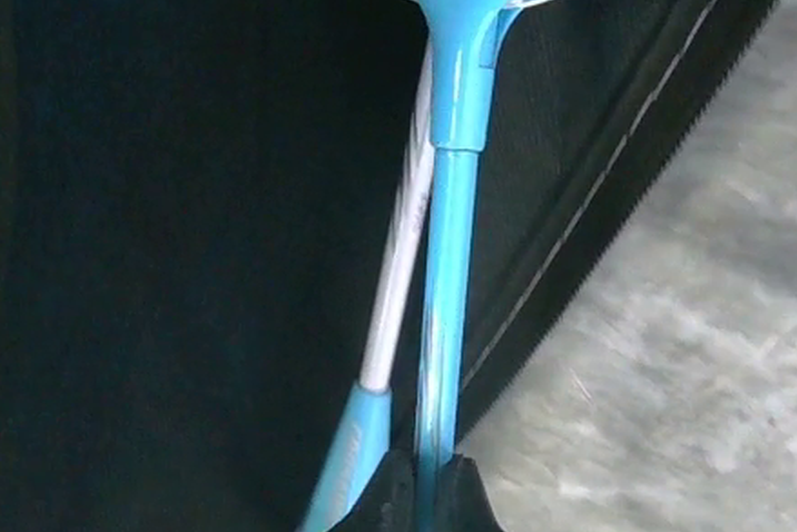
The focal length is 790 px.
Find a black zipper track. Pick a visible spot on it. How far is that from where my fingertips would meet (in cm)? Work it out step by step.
Where the fingertips would meet: at (432, 469), depth ≈ 14.9 cm
Black zipper track: at (681, 93), depth ≈ 20.2 cm
Forward = object depth − fingertip depth = 20.2 − 14.9 = 5.3 cm
Right of the fingertips ≈ 6.2 cm
Down from the fingertips ≈ -9.0 cm
Total distance = √(forward² + right² + down²) = √(5.3² + 6.2² + (-9.0)²) = 12.1 cm
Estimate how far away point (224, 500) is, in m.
0.280
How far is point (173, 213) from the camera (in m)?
0.237
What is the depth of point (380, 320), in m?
0.188
